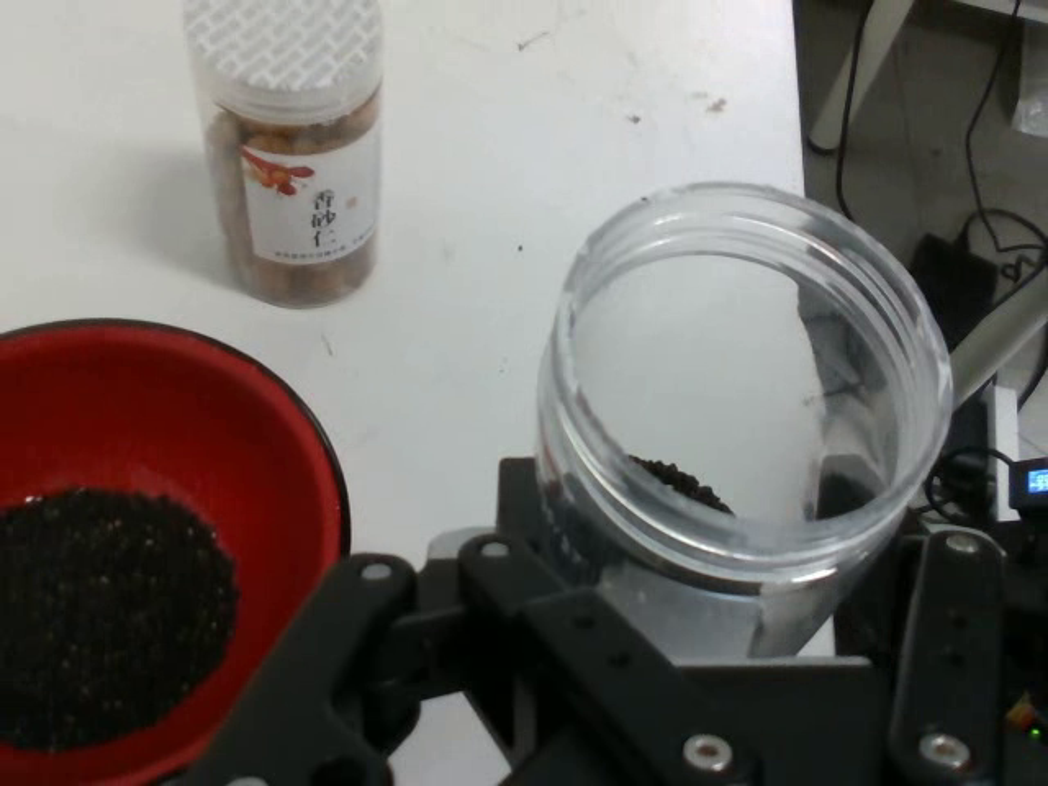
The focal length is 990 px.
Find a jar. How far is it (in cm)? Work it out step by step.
Location: (289, 72)
Endpoints: (207, 153), (379, 153)
Span in pixels = 379 - 207 = 172 px
True span: about 6.0 cm
Depth = focal length * true span / span in pixels = 990 * 6.0 / 172 = 34.5 cm
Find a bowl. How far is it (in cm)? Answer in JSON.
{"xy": [118, 405], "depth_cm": 34.3}
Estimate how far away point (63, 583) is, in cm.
32.1
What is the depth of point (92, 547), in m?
0.337
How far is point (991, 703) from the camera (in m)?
0.104
